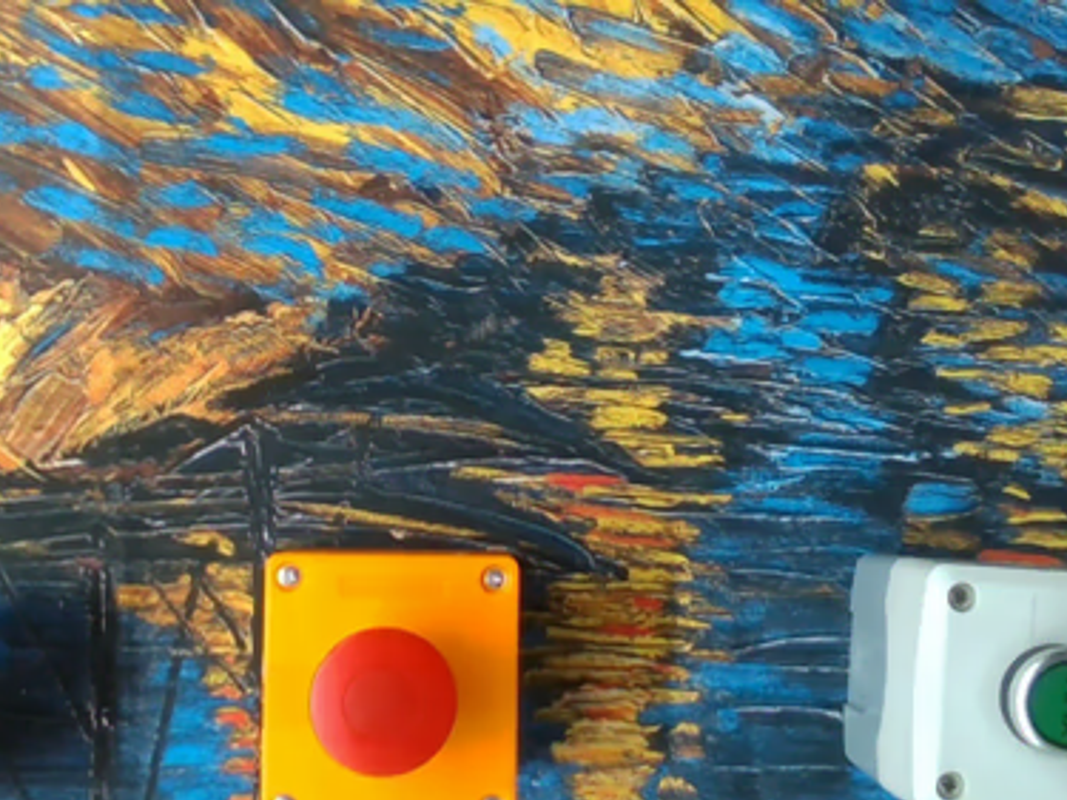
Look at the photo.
From the image, the width of the red button is estimated at 3.8cm.
Along the camera's viewing axis, the red button is 34.0cm out.
